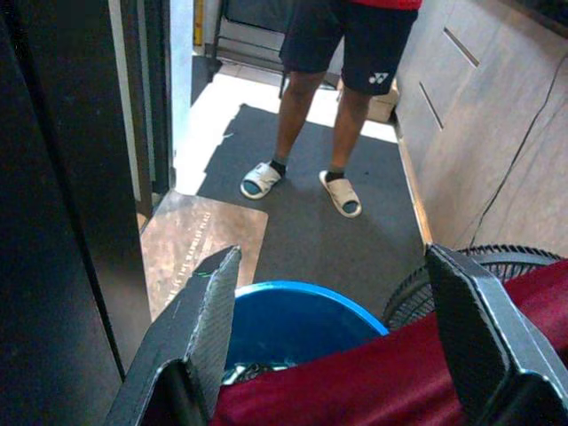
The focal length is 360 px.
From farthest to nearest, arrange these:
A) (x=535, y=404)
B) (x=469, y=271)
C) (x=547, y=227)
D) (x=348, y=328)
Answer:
(x=547, y=227) > (x=348, y=328) > (x=469, y=271) > (x=535, y=404)

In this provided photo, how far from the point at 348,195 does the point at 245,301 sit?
3.016 feet

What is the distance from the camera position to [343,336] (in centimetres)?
51.5

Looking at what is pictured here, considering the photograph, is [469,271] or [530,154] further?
[530,154]

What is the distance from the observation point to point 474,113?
45.78 inches

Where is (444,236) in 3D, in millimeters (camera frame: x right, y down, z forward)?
(523, 83, 1206)

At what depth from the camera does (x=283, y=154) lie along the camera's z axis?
132.7 centimetres

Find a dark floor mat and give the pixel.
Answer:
(311, 222)

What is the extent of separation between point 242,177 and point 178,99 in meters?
0.372

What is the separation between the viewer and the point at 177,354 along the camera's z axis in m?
0.068

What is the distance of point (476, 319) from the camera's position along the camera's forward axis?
79mm

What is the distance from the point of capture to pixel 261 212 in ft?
4.106

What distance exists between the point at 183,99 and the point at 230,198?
1.169 ft

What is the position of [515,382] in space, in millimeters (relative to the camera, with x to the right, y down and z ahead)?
(42, 31, 66)

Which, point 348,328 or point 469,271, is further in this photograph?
point 348,328

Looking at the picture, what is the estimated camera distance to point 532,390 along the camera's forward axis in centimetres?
6.5

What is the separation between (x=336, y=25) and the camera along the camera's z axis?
0.991 m

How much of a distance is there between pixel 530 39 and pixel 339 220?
755 mm
